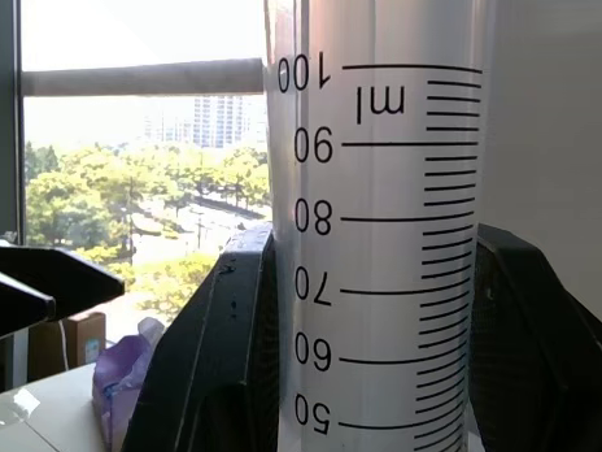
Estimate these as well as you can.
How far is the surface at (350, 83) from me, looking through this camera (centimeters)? It's about 6.6 cm away.
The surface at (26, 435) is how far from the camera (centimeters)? The surface at (26, 435) sits about 53.5 cm away.
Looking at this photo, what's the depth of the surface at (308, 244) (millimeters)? Close to 75 mm.
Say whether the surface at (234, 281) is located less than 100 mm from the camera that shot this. Yes.
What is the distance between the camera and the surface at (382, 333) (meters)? Roughly 0.074 m from the viewpoint.
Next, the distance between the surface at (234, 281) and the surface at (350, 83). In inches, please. 1.3 in or so.
